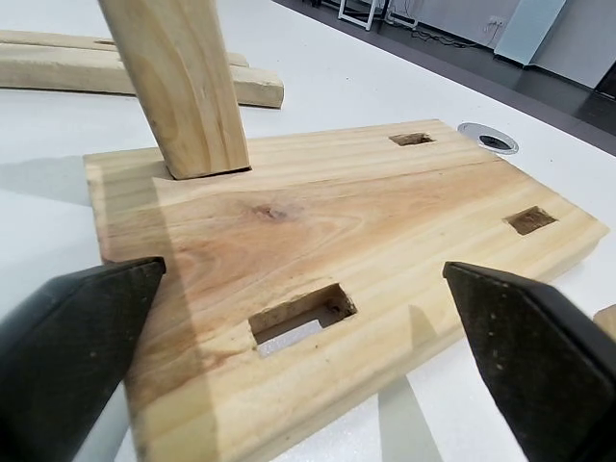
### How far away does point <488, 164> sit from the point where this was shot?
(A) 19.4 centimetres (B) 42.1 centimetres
A

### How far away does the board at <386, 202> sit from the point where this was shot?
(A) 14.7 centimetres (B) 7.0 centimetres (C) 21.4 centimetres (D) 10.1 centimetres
A

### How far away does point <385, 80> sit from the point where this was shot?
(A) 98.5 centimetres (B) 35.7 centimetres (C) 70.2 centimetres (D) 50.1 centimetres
B

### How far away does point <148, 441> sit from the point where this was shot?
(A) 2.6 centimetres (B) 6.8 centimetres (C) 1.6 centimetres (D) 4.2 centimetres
B

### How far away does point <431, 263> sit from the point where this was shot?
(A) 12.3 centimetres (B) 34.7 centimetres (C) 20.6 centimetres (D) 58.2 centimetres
A

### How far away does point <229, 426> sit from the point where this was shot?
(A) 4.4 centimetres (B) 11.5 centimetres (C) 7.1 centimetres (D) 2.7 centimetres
C

